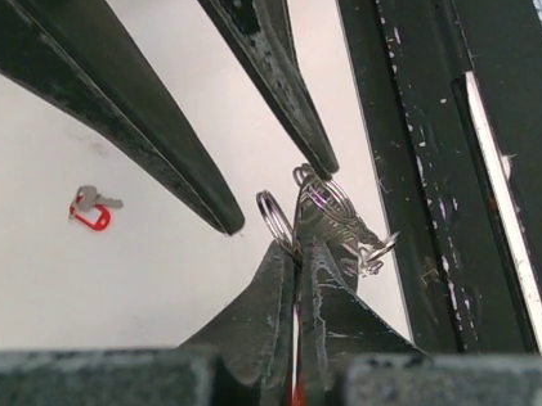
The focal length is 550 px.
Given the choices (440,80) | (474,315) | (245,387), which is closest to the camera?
(245,387)

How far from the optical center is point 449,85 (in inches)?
16.78

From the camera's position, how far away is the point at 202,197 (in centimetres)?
12.6

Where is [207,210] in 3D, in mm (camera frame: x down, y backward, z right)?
(2, -129, -14)

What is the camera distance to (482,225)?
15.63 inches

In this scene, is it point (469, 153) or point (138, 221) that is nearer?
point (469, 153)

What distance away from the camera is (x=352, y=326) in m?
0.087

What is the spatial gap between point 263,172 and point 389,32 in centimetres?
16.0

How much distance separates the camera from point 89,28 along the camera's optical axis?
0.113 meters

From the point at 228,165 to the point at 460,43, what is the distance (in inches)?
8.66

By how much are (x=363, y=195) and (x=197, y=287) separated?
161 mm

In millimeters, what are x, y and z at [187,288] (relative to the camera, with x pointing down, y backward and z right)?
(73, -482, -71)

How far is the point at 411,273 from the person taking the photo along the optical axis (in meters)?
0.418

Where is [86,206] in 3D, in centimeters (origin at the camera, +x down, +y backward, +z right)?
(0.3, -53.6, -17.4)

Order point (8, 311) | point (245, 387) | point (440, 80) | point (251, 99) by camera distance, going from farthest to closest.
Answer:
point (8, 311) → point (251, 99) → point (440, 80) → point (245, 387)

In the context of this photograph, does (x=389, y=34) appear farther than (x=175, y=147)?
Yes

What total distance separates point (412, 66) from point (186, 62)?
8.57 inches

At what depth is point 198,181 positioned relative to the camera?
12.4 cm

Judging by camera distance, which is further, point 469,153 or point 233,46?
point 469,153

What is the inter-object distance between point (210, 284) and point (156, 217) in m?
0.083

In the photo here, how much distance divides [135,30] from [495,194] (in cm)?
38.4

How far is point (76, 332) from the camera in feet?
1.687

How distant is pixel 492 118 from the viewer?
0.407 metres
